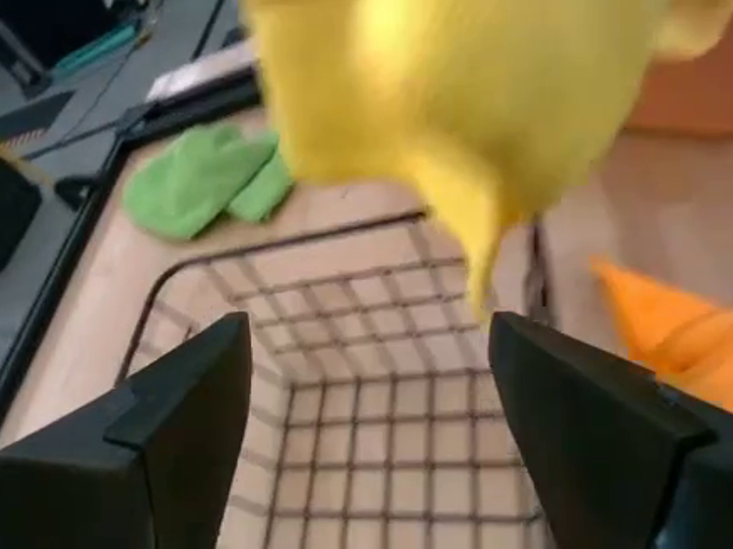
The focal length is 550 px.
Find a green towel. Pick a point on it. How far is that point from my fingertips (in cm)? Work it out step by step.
Where the fingertips would meet: at (373, 347), depth ≈ 11.0 cm
Green towel: at (181, 189), depth ≈ 55.8 cm
Forward = object depth − fingertip depth = 55.8 − 11.0 = 44.8 cm
Right of the fingertips ≈ -15.5 cm
Down from the fingertips ≈ -8.3 cm
Distance = √(forward² + right² + down²) = √(44.8² + (-15.5)² + (-8.3)²) = 48.1 cm
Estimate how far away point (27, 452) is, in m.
0.058
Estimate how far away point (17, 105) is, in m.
4.641
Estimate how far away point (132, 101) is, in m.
3.535
